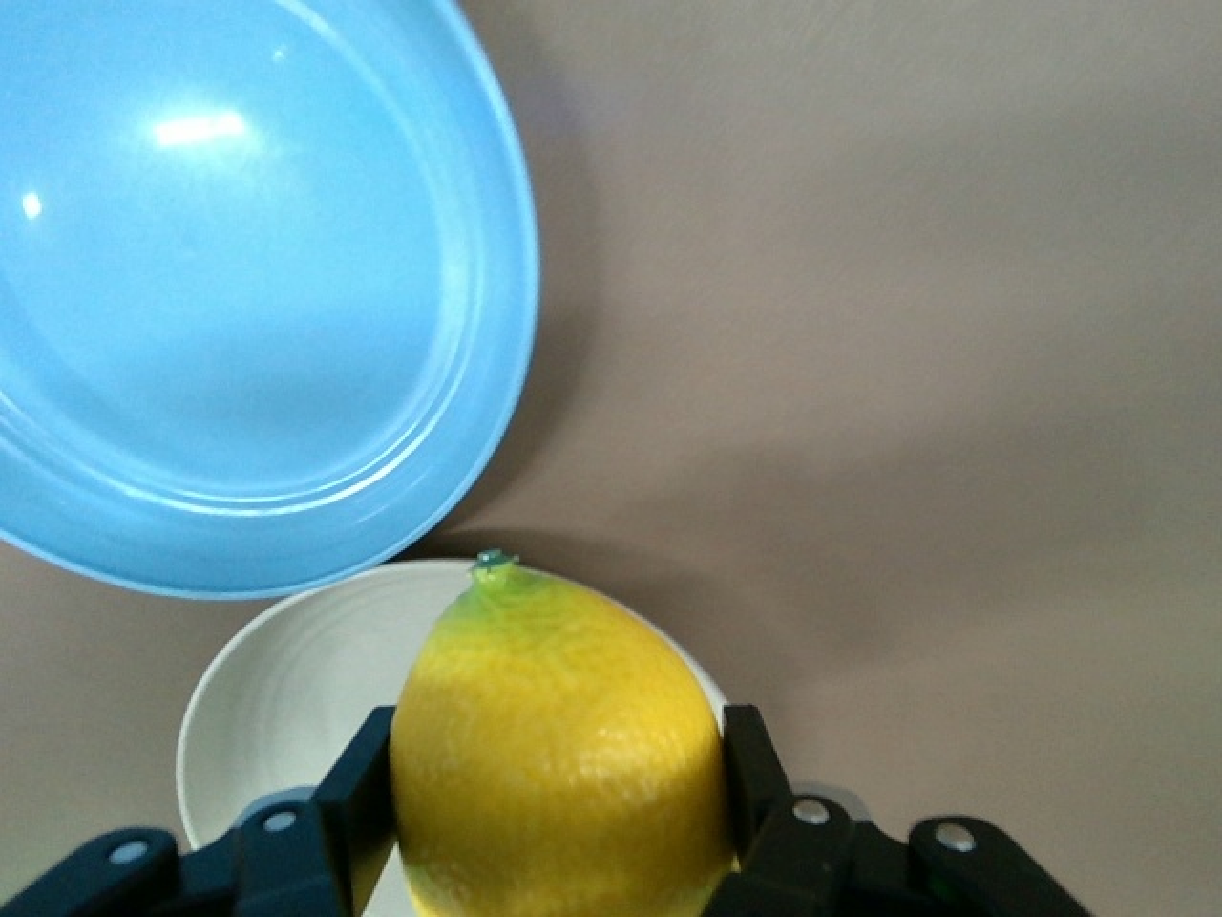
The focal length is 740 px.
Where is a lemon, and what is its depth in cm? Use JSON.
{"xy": [558, 782], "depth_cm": 11.5}
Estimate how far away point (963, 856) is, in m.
0.098
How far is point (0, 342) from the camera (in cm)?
22.0
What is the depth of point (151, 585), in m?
0.222
